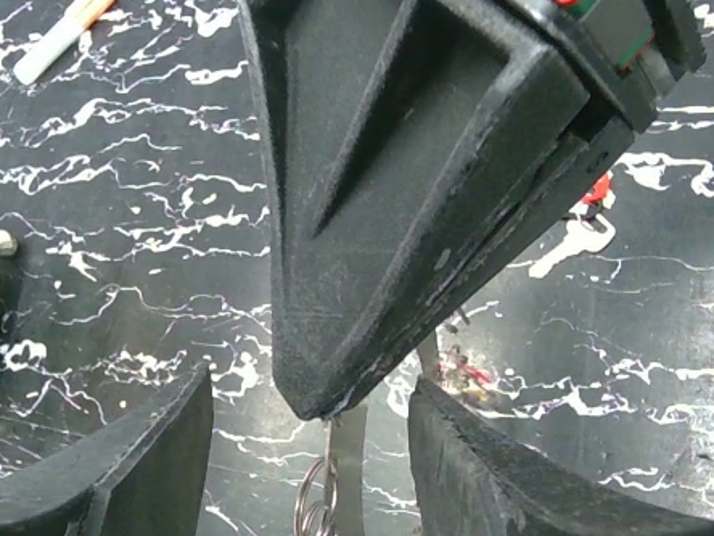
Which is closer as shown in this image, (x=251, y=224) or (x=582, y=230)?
(x=582, y=230)

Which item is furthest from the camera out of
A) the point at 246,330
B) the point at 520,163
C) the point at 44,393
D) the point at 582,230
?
the point at 44,393

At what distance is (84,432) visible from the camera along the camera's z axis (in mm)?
447

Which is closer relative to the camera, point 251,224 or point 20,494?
point 20,494

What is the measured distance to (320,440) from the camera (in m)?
0.394

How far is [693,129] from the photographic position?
38.8 centimetres

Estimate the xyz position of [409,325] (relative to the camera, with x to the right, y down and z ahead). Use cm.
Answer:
(1.0, 1.1, 12.1)

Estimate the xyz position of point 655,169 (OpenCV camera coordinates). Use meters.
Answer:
(0.175, -0.057, 0.387)

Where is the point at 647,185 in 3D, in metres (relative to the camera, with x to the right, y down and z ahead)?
(0.170, -0.048, 0.385)

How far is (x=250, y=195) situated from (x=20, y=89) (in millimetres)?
292

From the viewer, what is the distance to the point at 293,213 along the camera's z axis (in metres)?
0.125

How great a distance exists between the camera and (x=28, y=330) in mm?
493

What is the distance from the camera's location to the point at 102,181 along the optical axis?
51.7 centimetres

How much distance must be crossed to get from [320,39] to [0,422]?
0.477m

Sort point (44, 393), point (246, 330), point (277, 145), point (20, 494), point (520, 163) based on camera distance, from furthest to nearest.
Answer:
point (44, 393) > point (246, 330) > point (277, 145) > point (520, 163) > point (20, 494)

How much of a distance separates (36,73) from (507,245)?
0.586m

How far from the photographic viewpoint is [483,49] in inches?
3.87

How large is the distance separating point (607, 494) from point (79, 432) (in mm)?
448

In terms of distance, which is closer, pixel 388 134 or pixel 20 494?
pixel 20 494

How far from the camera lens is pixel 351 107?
11.6cm

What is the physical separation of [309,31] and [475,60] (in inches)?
1.45

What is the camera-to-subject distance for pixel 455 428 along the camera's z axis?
0.349 ft

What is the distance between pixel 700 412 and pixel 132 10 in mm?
543
